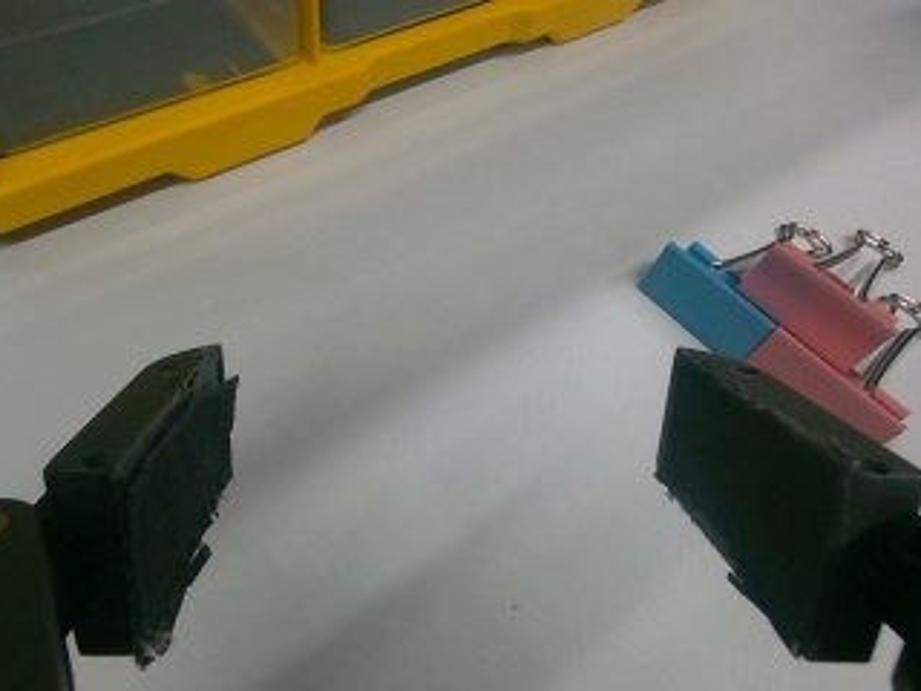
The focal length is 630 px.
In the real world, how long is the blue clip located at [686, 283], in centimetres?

4.0 centimeters

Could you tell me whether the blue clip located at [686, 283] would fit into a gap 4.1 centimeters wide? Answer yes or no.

Yes

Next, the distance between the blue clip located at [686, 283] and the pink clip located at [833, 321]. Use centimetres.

4.2 centimeters

